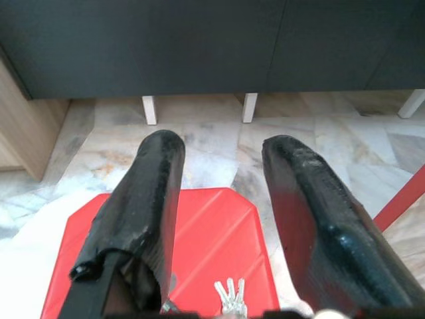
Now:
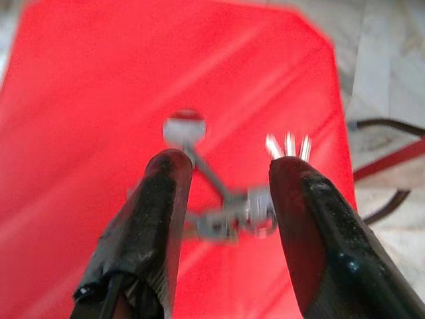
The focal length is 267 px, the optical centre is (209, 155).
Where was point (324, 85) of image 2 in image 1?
[253, 233]
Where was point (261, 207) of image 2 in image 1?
out of view
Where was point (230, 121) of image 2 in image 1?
[193, 269]
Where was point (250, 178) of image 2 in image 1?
[207, 308]
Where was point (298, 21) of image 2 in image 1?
[233, 193]
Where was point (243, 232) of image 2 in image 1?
out of view
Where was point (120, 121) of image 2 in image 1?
hidden
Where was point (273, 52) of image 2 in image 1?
[219, 217]
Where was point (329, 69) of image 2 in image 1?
[256, 221]
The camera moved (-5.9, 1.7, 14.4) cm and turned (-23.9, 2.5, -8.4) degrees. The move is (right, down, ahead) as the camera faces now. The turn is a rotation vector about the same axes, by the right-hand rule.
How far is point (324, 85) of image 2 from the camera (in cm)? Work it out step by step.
In image 1: (253, 233)
Lens distortion: small
Without the rotation = (253, 233) rotated by (23.9, -2.5, 8.4) degrees = (236, 124)
Disparity in x = 236 − 324 = -88 px
Pixels from centre = 236 − 209 = 27 px
Depth = (focal length × move right − pixels from centre × move ahead) ÷ disparity = (267 × (-5.9) − 27 × 14.4) ÷ (-88) = (-1575.3 − 388.8) ÷ (-88) = -1964.1 ÷ (-88) = 22.3 cm
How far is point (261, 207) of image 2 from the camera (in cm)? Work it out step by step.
In image 1: out of view, so can't triangulate
Estimated depth ≈ 17.2 cm
